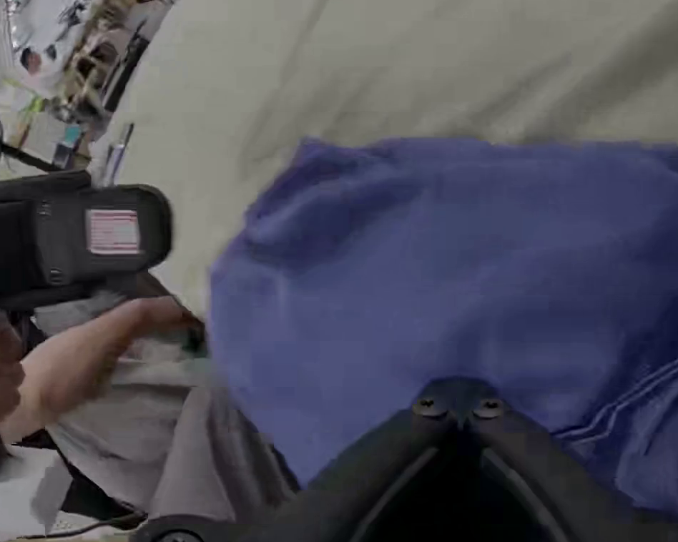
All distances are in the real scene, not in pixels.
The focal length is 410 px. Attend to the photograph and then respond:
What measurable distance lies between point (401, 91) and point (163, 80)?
1.969ft

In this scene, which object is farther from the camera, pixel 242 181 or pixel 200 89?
pixel 200 89

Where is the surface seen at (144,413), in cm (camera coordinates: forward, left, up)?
(69.7, 37.0, -26.7)

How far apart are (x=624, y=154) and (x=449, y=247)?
7.5 cm

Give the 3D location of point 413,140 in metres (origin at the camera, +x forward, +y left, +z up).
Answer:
(0.191, -0.035, 0.064)

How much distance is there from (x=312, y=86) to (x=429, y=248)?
227 millimetres

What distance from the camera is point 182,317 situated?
77.8 cm

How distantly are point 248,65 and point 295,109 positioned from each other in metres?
0.14

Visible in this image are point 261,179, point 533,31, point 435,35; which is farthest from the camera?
point 261,179

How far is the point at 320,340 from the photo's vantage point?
138 mm

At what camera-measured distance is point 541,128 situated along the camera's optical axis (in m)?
0.15

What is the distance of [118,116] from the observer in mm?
866

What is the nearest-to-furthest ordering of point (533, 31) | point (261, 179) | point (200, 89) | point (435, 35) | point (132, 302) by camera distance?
point (533, 31) → point (435, 35) → point (261, 179) → point (200, 89) → point (132, 302)

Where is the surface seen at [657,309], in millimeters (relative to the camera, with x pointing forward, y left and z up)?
(101, -98, -16)

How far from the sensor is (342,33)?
0.955 feet

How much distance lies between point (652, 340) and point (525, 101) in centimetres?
12.4

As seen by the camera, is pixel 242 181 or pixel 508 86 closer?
pixel 508 86

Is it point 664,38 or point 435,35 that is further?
point 435,35

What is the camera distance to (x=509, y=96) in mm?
171

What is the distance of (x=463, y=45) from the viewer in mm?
200

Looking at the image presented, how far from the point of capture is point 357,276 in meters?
0.14

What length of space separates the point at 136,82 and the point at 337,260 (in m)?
0.95

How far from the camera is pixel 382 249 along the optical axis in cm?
13.1
